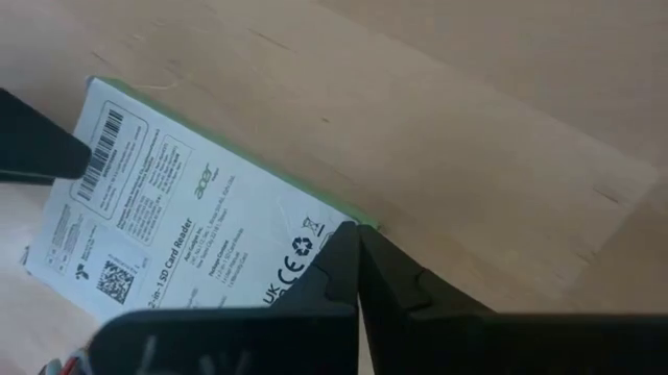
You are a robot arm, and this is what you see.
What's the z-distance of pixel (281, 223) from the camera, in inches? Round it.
about 4 in
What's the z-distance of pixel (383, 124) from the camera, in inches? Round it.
about 4 in
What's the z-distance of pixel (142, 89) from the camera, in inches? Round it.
about 5 in
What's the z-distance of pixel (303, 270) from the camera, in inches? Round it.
about 4 in
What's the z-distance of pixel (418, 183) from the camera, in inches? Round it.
about 4 in
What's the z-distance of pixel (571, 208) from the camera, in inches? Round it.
about 4 in
